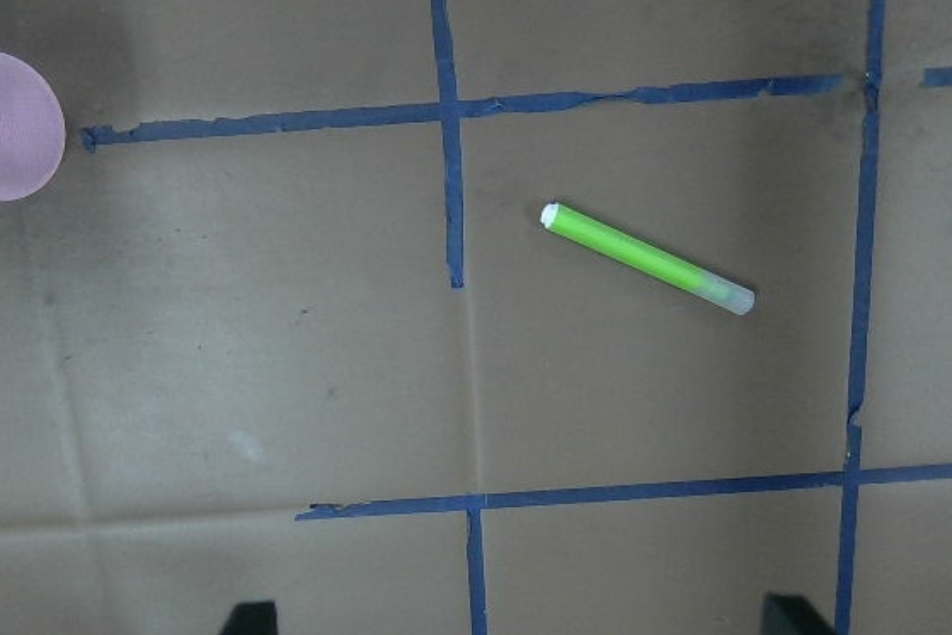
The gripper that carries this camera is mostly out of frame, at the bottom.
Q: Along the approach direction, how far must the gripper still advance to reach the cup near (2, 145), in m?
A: 0.232 m.
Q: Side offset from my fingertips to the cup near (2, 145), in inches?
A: 9.1 in left.
